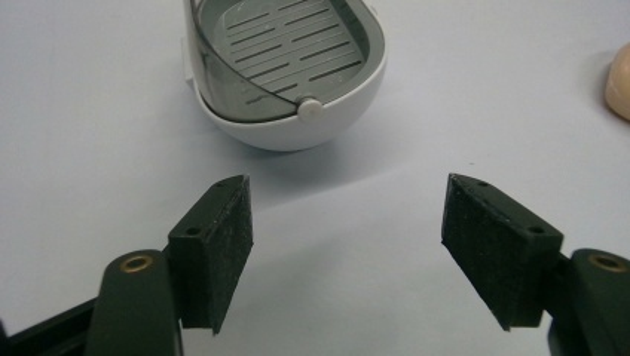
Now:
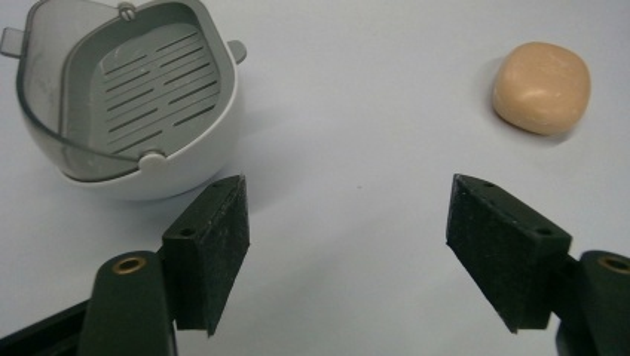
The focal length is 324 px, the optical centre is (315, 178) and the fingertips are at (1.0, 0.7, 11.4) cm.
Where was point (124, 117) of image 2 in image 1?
[254, 69]
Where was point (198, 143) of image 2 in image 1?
[351, 96]
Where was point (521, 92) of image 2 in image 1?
out of view
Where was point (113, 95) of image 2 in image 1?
[240, 48]
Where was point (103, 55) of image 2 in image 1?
[225, 9]
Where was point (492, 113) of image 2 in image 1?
[602, 106]
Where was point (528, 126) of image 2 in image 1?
out of view
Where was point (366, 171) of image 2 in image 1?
[476, 149]
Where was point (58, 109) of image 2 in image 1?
[199, 49]
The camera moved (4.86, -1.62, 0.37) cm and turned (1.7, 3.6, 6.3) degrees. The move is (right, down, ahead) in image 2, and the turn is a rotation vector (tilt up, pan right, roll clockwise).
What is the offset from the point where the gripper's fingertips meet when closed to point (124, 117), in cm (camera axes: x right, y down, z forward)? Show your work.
Match in image 1: (254, 69)
Lens distortion: small
With the camera's turn undone = (254, 69) rotated by (-1.7, -3.6, -6.3) degrees = (222, 87)
Parallax in x = 222 − 124 = 98 px
Pixels from centre = 222 − 315 = -93 px
Depth = (focal length × move right − pixels from centre × move ahead) ÷ parallax = (324 × 4.86 − (-93) × 0.37) ÷ 98 = (1574.64 − (-34.41)) ÷ 98 = 1609.05 ÷ 98 = 16.4 cm
Right of the camera = (x − centre x) × depth ÷ focal length = (124 − 315) × 16.4 ÷ 324 = -9.7 cm
Down from the camera = (y − centre y) × depth ÷ focal length = (117 − 178) × 16.4 ÷ 324 = -3.1 cm
Offset = (right, down, depth) − fingertips = (-9.7, -3.1, 16.4) − (1.0, 0.7, 11.4) = (-10.7, -3.8, 5.0) cm
Between the fingers? no
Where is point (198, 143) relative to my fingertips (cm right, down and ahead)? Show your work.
Match in image 1: (351, 96)
Lens distortion: small
With the camera's turn undone = (351, 96) rotated by (-1.7, -3.6, -6.3) degrees = (322, 104)
Parallax in x = 322 − 198 = 124 px
Pixels from centre = 322 − 315 = 7 px
Depth = (focal length × move right − pixels from centre × move ahead) ÷ parallax = (324 × 4.86 − 7 × 0.37) ÷ 124 = (1574.64 − 2.59) ÷ 124 = 1572.05 ÷ 124 = 12.7 cm
Right of the camera = (x − centre x) × depth ÷ focal length = (198 − 315) × 12.7 ÷ 324 = -4.6 cm
Down from the camera = (y − centre y) × depth ÷ focal length = (143 − 178) × 12.7 ÷ 324 = -1.4 cm
Offset = (right, down, depth) − fingertips = (-4.6, -1.4, 12.7) − (1.0, 0.7, 11.4) = (-5.6, -2.1, 1.3) cm
Between the fingers? no
